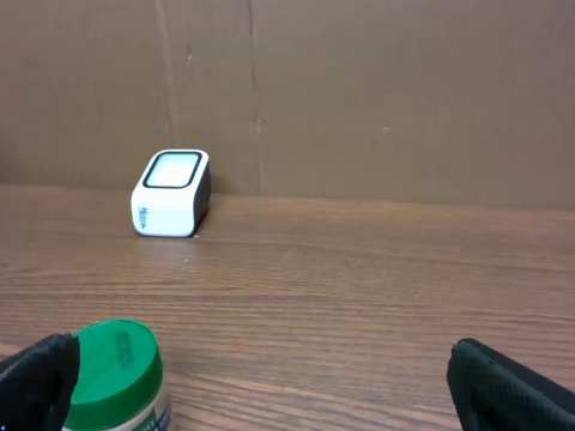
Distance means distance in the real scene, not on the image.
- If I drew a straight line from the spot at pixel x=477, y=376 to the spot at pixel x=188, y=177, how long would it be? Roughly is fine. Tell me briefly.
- About 49 cm.
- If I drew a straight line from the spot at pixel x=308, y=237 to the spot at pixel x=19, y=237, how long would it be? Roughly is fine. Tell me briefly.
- About 41 cm.
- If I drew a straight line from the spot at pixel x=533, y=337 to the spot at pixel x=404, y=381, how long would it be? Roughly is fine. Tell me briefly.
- About 13 cm.
